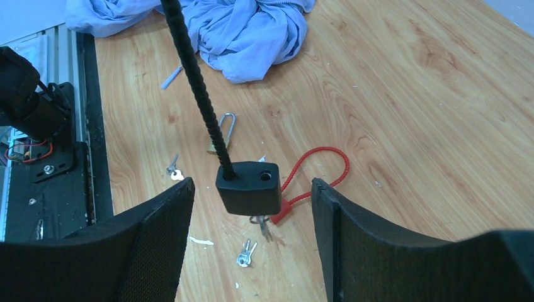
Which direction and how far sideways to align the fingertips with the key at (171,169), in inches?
5.2 left
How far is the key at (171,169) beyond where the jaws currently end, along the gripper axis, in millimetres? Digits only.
155
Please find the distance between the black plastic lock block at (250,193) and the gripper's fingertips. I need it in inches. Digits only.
0.3
